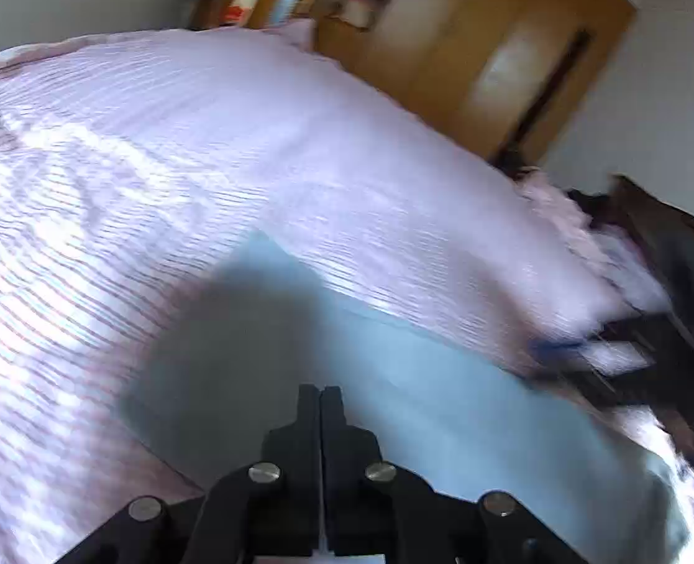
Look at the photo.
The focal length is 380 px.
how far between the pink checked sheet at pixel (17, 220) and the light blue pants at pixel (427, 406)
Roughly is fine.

roughly 262 mm

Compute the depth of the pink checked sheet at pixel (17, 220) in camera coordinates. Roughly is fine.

roughly 149 mm

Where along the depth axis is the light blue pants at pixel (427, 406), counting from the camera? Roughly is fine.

roughly 222 mm

